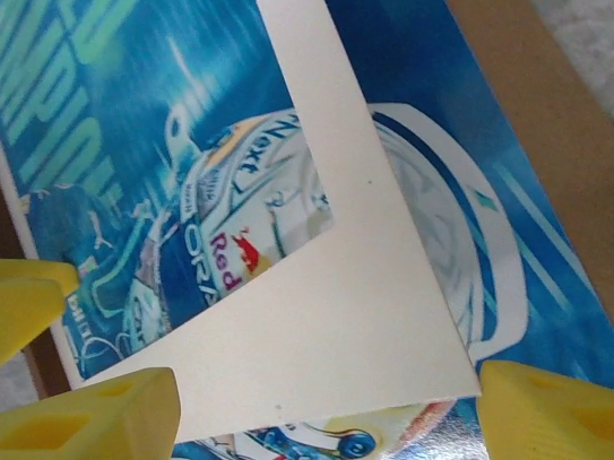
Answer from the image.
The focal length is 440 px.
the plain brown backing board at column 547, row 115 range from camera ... 0.110 m.
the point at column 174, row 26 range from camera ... 0.188 m.
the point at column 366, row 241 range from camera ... 0.119 m.
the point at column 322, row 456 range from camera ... 0.175 m.
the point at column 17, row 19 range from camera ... 0.270 m.
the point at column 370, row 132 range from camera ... 0.111 m.
